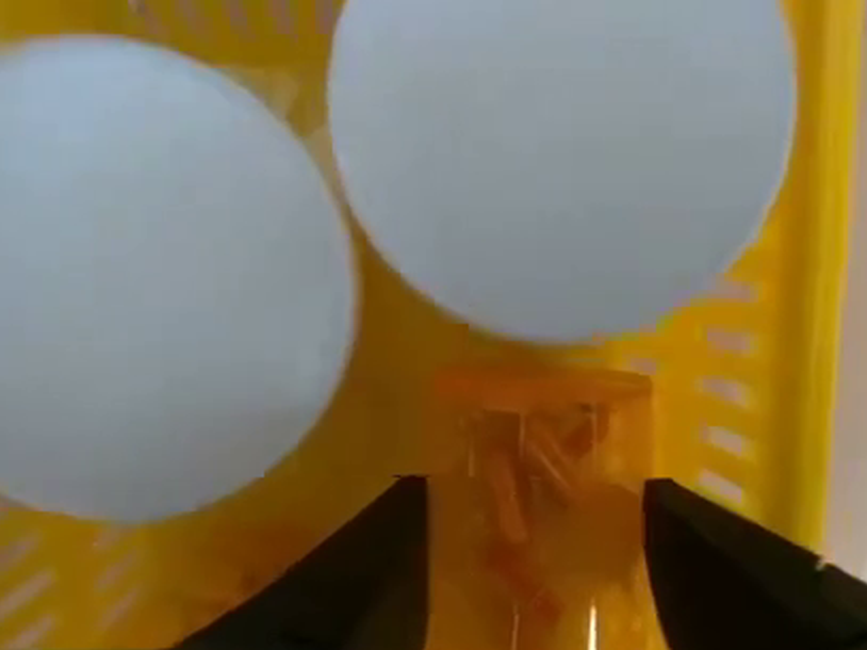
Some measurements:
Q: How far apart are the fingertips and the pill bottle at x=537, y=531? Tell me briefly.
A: Approximately 1.4 cm.
